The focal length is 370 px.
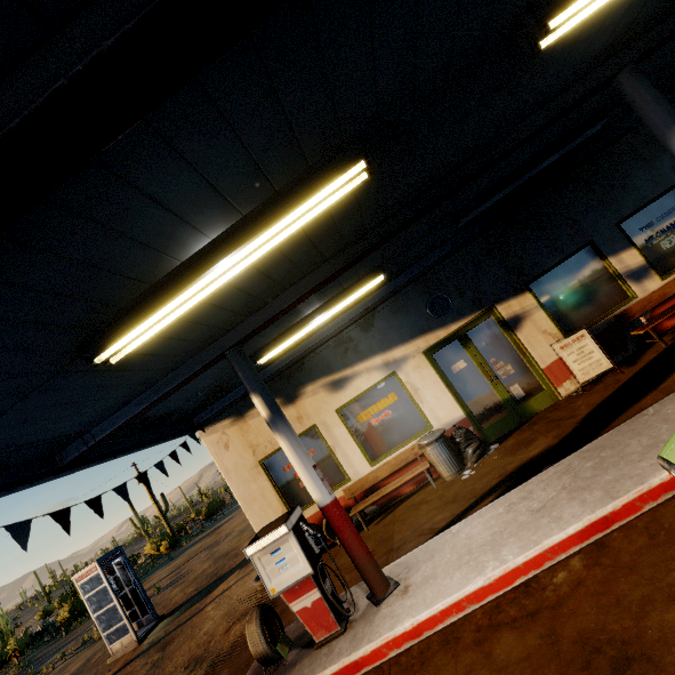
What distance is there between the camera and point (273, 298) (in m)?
5.06

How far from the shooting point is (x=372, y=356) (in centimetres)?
867

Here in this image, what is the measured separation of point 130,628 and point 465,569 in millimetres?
11433

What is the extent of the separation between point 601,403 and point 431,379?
323 centimetres

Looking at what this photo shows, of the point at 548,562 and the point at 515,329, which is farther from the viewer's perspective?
the point at 515,329

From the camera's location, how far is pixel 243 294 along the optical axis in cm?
437

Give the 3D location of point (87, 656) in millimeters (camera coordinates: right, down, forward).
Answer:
(-9250, 11789, 13333)

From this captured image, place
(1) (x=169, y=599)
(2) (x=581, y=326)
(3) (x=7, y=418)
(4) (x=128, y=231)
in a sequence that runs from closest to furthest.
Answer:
(4) (x=128, y=231)
(3) (x=7, y=418)
(2) (x=581, y=326)
(1) (x=169, y=599)

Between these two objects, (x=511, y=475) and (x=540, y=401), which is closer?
(x=511, y=475)

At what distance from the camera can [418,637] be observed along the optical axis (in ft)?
12.7

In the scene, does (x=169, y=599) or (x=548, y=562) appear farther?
(x=169, y=599)

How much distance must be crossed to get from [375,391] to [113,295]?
256 inches

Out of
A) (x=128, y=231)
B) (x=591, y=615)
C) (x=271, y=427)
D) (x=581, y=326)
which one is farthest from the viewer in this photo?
(x=581, y=326)

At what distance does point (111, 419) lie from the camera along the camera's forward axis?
5.34 metres

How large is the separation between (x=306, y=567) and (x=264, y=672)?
1.55m

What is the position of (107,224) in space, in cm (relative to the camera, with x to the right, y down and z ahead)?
(-141, -69, 229)

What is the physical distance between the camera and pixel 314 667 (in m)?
4.21

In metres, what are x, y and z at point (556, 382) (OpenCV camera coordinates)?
(4.83, 0.98, 7.96)

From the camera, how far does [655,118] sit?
4.51m

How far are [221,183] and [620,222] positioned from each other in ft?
29.4

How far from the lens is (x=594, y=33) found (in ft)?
12.5

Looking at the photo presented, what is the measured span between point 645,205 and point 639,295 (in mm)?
1970

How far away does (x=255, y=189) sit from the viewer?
111 inches
